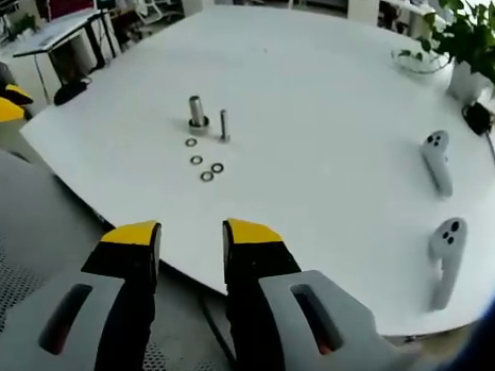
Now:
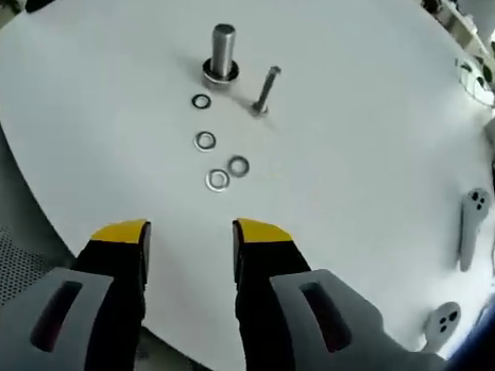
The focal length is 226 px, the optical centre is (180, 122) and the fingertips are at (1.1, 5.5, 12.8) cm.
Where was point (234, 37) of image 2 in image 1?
[200, 102]
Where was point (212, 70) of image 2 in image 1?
[194, 124]
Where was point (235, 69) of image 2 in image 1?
[206, 120]
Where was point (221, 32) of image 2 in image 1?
[193, 100]
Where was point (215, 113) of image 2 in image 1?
[200, 146]
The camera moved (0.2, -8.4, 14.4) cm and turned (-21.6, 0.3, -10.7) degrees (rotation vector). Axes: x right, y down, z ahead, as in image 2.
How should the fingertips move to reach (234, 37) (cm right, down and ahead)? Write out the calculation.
In image 1: (200, 102)
Lens distortion: too large to triangulate
Estimated depth ~ 17.6 cm
Right of the camera ~ 4.5 cm
Down from the camera ~ -7.1 cm
Offset = (right, down, depth) - fingertips = (4.5, -7.1, 17.6) - (1.1, 5.5, 12.8) = (3.4, -12.6, 4.8) cm
Would the fingertips close on that exact spot? no
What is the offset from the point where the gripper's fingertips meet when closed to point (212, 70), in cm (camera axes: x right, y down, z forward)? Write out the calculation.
In image 1: (194, 124)
Lens distortion: small
Corrected for the turn = (194, 124) rotated by (21.6, -0.3, 10.7) degrees = (201, 38)
Disparity in y = 38 - 70 = -32 px
Pixels from centre = 38 - 122 = -84 px
Depth = (focal length * move down - pixels from centre * move ahead) / disparity = (226 * (-8.4) - (-84) * 14.4) / (-32) = (-1898.4 - (-1209.6)) / (-32) = -688.8 / (-32) = 21.5 cm
Right of the camera ~ 3.2 cm
Down from the camera ~ -5.1 cm
Offset = (right, down, depth) - fingertips = (3.2, -5.1, 21.5) - (1.1, 5.5, 12.8) = (2.1, -10.6, 8.7) cm
Would the fingertips close on that exact spot? no
